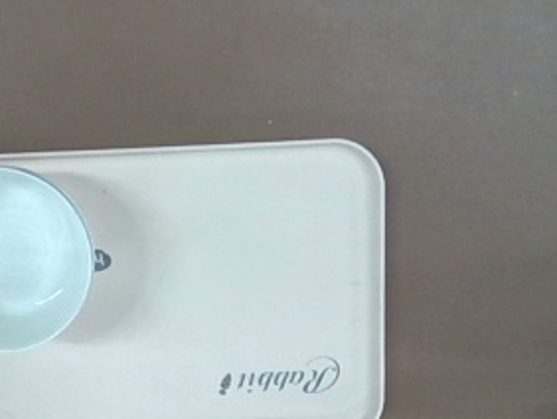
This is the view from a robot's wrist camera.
[INFO] point <326, 66> camera distance (cm): 52
[INFO] depth at point <486, 344> (cm): 57
[INFO] depth at point <459, 36> (cm): 53
[INFO] distance camera to point <178, 149> (cm): 52
